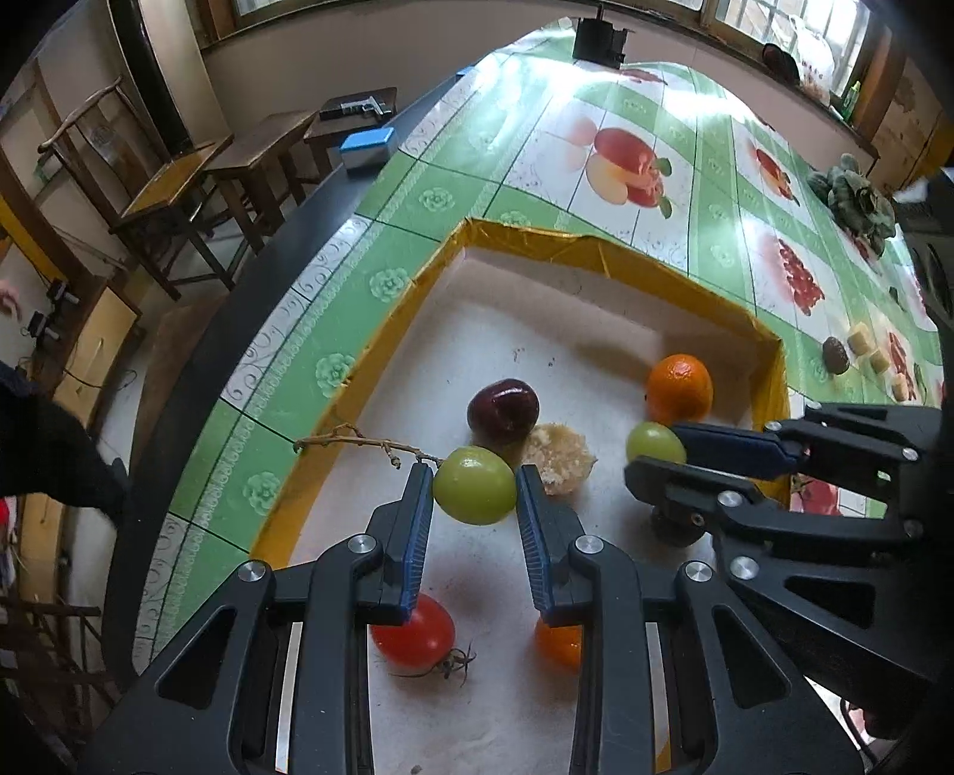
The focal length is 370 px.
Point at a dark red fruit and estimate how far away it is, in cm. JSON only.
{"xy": [502, 411], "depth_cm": 14.4}
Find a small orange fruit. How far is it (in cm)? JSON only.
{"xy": [559, 643], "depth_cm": 10.7}
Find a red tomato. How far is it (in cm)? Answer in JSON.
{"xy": [414, 632], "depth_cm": 10.9}
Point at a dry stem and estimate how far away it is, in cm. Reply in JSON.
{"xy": [375, 441], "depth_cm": 14.1}
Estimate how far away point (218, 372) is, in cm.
17.7
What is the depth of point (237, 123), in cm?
108.1
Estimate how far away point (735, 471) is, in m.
0.117
